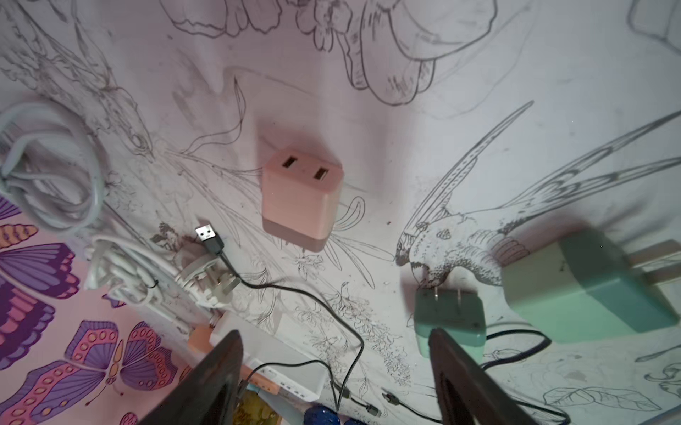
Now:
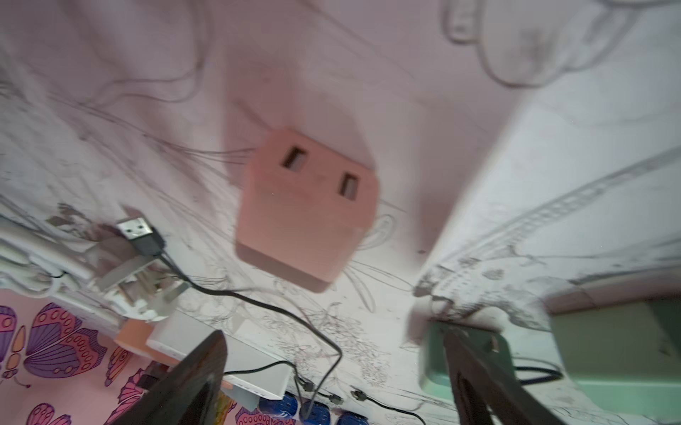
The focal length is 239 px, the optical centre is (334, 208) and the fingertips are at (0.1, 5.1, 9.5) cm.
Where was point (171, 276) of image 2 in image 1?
[227, 274]
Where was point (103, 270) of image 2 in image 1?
[185, 265]
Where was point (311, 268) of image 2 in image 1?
[306, 229]
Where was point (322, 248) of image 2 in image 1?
[309, 212]
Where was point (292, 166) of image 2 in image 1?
[289, 167]
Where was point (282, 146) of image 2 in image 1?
[283, 156]
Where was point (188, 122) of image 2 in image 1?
[236, 154]
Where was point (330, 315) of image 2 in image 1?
[344, 297]
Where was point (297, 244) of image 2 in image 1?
[296, 213]
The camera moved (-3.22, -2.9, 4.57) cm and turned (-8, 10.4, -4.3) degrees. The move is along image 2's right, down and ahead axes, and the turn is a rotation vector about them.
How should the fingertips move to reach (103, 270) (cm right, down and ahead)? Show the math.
Same point in image 1: (185, 265)
Lens distortion: small
With the camera's turn undone = (185, 265) rotated by (8, -10.4, 4.3) degrees = (117, 222)
Disparity in y = 222 - 270 = -48 px
Pixels from centre = 222 - 208 = 14 px
Depth = (focal length × move down - pixels from centre × move ahead) / disparity = (239 × (-2.9) - 14 × 4.57) / (-48) = (-693.1 - 63.98) / (-48) = -757.08 / (-48) = 15.8 cm
Right of the camera ≈ -15.3 cm
Down from the camera ≈ 3.8 cm
From the fingertips = (right, down, depth) - fingertips = (-15.3, 3.8, 15.8) - (0.1, 5.1, 9.5) = (-15.4, -1.3, 6.3) cm
Is that point where the fingertips would close? no
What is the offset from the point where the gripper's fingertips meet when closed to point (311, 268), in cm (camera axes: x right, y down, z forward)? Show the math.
Same point in image 1: (306, 229)
Lens distortion: small
With the camera's turn undone = (306, 229) rotated by (8, -10.4, 4.3) degrees = (260, 192)
Disparity in y = 192 - 268 = -76 px
Pixels from centre = 192 - 208 = -16 px
Depth = (focal length × move down - pixels from centre × move ahead) / disparity = (239 × (-2.9) - (-16) × 4.57) / (-76) = (-693.1 - (-73.12)) / (-76) = -619.98 / (-76) = 8.2 cm
Right of the camera = (x - centre x) × depth / focal length = (311 - 334) × 8.2 / 239 = -0.8 cm
Down from the camera = (y - centre y) × depth / focal length = (268 - 208) × 8.2 / 239 = 2.1 cm
From the fingertips = (right, down, depth) - fingertips = (-0.8, 2.1, 8.2) - (0.1, 5.1, 9.5) = (-0.9, -3.0, -1.3) cm
Is that point where the fingertips would close? no
